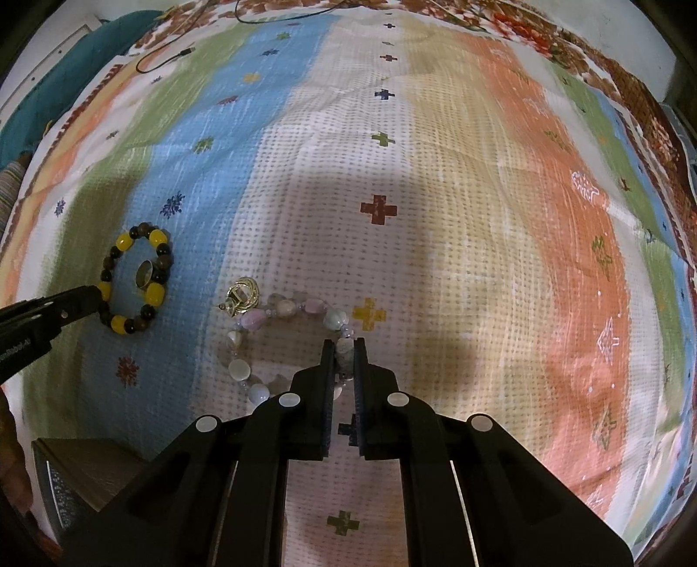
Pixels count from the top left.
The camera sees the gold earring at (244, 297) at a depth of 131 millimetres.
The distance from the camera to the spot at pixel (134, 183) is 160 millimetres.
The distance of the gold earring at (244, 297) from the spot at pixel (300, 353) is about 41 millimetres.
The spot at pixel (458, 327) appears at a camera distance of 125 millimetres.
Comparing the spot at pixel (298, 425) and the spot at pixel (446, 382), the smaller distance from the camera belongs to the spot at pixel (298, 425).
The 3D distance between the spot at pixel (231, 416) and the spot at pixel (446, 382) comes to 107 millimetres.
